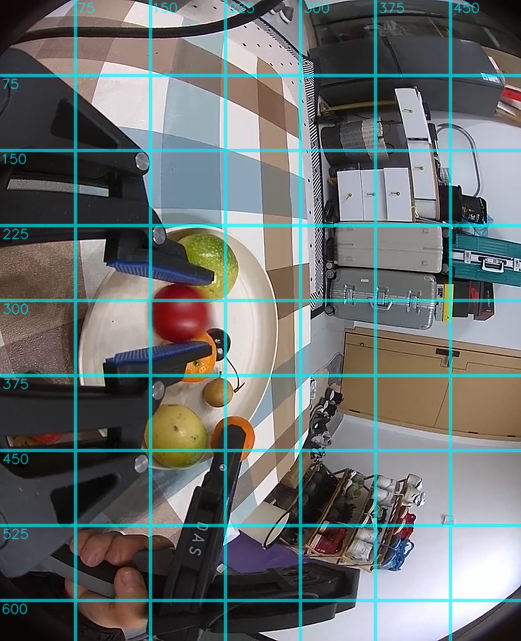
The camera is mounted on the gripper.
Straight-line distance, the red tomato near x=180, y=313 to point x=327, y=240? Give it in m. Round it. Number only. 1.6
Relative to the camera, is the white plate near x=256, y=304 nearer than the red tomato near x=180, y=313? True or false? false
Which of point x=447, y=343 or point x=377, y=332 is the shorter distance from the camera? point x=447, y=343
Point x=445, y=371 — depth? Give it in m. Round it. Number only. 1.7
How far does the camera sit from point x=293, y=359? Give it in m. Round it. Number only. 0.4
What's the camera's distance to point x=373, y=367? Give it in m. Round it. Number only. 2.1
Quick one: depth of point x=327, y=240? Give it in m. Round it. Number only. 1.6
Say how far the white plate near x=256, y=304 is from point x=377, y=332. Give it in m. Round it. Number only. 2.0
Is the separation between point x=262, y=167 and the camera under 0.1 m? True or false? false
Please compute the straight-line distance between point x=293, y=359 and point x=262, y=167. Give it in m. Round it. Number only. 0.3
